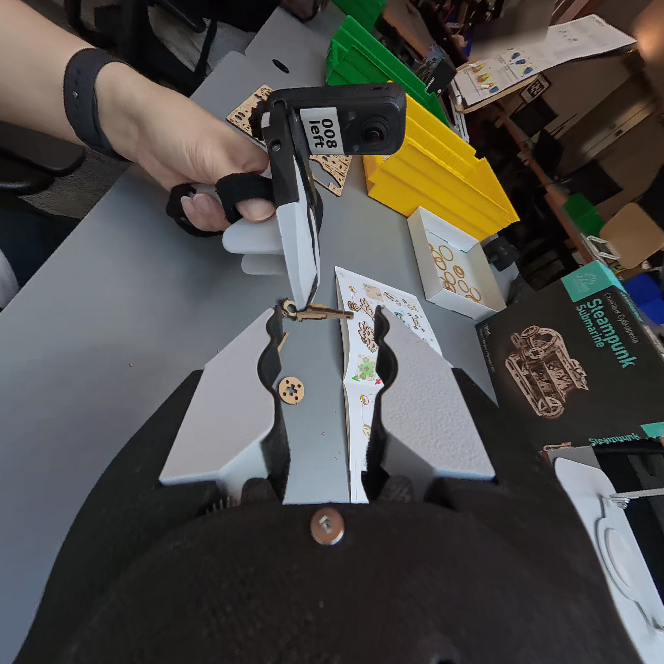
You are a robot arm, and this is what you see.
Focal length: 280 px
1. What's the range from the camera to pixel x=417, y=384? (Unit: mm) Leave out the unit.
86
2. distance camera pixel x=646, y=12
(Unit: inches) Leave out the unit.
151
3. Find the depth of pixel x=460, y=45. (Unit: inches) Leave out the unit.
145
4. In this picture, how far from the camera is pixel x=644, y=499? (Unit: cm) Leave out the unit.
94
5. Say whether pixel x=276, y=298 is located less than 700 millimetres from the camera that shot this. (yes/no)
Yes.
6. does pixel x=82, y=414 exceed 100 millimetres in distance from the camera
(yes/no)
Yes.
